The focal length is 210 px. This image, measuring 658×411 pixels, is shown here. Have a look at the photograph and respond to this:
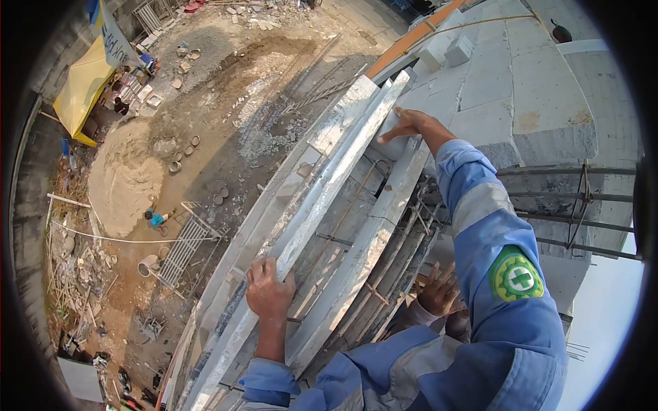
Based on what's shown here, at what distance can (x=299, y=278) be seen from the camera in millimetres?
528

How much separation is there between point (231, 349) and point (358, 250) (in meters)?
0.405

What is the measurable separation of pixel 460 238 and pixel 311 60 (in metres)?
6.894

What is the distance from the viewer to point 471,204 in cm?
21.1

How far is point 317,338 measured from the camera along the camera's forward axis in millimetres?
391

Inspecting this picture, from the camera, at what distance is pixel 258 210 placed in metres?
3.000

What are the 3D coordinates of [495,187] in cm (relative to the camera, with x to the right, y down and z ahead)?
(20.5, -2.7, 19.7)

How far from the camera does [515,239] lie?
14.9 centimetres

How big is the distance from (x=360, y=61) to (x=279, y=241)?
7.261 metres

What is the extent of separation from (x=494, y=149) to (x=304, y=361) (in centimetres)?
60.2

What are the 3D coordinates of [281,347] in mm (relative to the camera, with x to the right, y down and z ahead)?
(-94, 279, 351)

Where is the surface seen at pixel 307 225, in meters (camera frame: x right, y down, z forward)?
(-0.043, 0.035, 0.451)

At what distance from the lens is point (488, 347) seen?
3.99 inches

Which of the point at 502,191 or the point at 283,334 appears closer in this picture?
the point at 502,191

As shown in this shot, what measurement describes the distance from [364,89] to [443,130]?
33.2 cm

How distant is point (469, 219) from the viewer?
0.205 meters

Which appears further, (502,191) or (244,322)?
(244,322)

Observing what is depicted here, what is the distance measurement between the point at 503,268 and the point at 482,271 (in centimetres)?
2.4

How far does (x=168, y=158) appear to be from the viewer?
164.43 inches

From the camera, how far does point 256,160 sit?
542.5 cm
